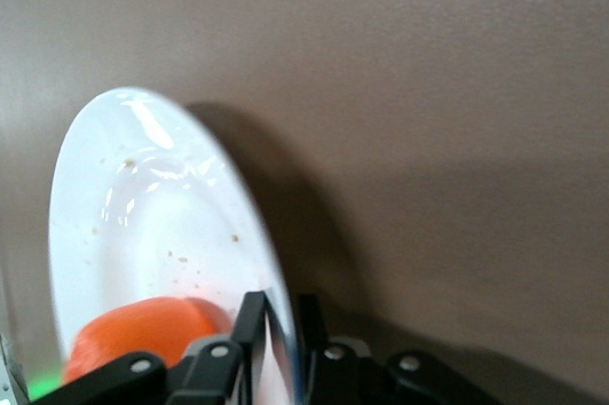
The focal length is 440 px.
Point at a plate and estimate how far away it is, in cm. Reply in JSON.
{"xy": [156, 217], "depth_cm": 23.4}
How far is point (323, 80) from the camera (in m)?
0.154
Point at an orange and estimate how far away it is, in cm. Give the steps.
Position in the image: (160, 326)
Opposite edges: (74, 345), (213, 324)
Size in pixels = √((213 - 74)² + (345 - 324)²) = 141 px
Real size ≈ 5.6 cm
Depth = focal length · real size / size in pixels = 440 · 5.6 / 141 = 17.5 cm
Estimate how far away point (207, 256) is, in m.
0.206
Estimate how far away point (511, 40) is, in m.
0.109
